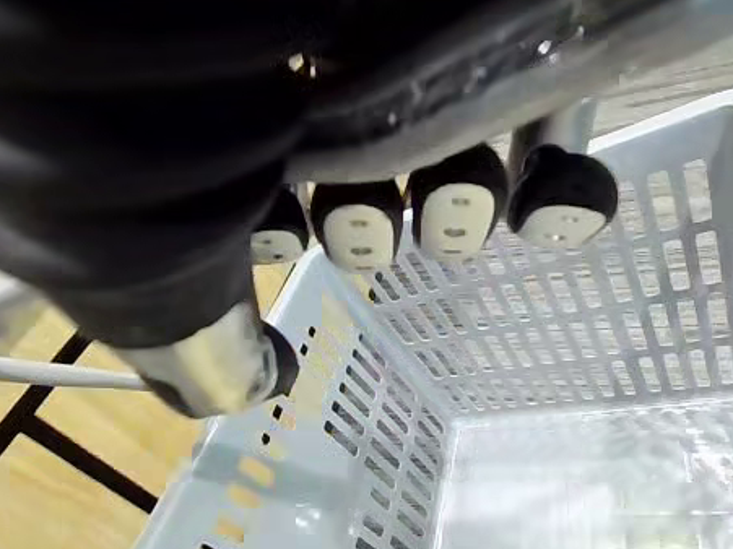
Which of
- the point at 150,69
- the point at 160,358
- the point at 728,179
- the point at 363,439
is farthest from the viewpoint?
the point at 363,439

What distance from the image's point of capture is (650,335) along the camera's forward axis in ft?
1.00

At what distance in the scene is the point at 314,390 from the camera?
0.30 meters

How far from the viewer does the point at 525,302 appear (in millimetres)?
316

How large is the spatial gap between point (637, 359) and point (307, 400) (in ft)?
0.70

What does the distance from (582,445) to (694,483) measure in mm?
68

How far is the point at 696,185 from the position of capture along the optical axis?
0.785 ft

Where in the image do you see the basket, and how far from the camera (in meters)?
(571,330), 0.321 meters

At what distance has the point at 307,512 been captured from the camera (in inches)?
10.86

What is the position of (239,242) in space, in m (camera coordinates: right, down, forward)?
(-0.018, -0.004, 0.069)

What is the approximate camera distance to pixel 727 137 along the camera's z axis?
22.3 cm

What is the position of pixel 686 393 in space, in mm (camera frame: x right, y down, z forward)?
(208, 78, 323)

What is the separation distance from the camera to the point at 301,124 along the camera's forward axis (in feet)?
0.21

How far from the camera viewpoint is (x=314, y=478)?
28.6 cm

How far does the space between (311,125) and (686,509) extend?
33.8 cm

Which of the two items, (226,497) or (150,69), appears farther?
(226,497)

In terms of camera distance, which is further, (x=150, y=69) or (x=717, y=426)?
(x=717, y=426)
